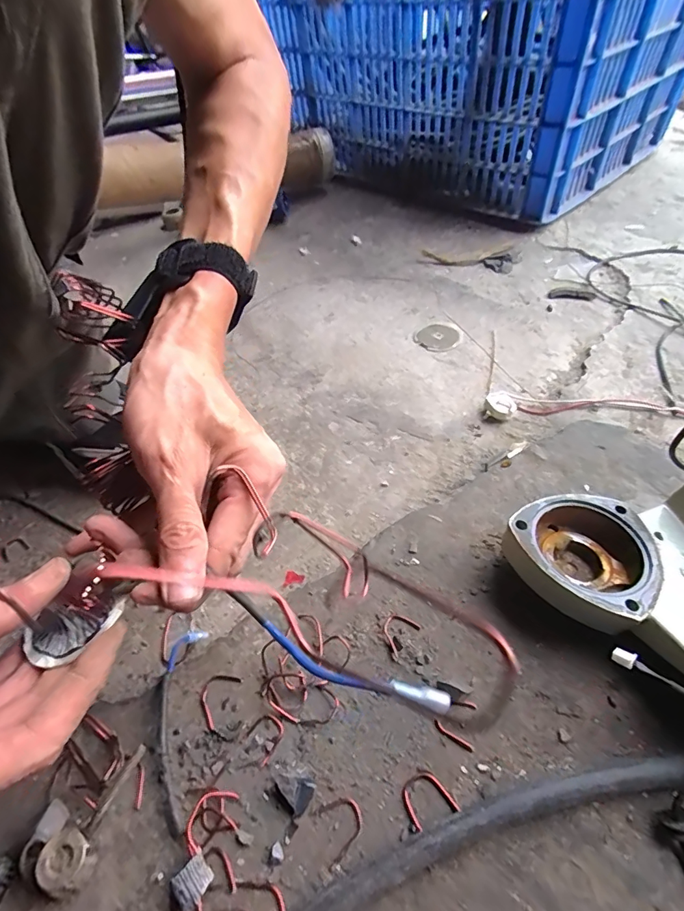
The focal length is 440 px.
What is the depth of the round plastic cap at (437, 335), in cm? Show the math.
Endpoints: (413, 337), (461, 337)
Real size ≈ 5.8 cm
Apparent size = 461 − 413 = 48 px
Distance from the camera = focal length × real size ÷ apparent size = 440 × 5.8 ÷ 48 = 53.2 cm
